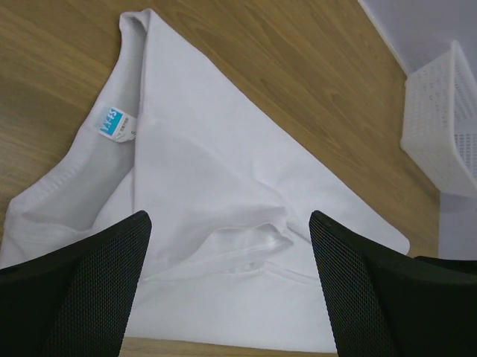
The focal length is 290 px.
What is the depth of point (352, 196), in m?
0.47
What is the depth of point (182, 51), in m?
0.27
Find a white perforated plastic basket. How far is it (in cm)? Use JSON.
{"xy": [440, 130], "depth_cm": 54.0}
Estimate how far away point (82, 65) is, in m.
0.22
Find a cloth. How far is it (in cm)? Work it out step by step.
Position in the image: (229, 190)
Edges: (144, 336), (271, 121)
Apparent size = sqrt((271 - 144)^2 + (336 - 121)^2) = 250 px
True size ≈ 26.1 cm
Depth = focal length * true size / apparent size = 290 * 26.1 / 250 = 30.3 cm
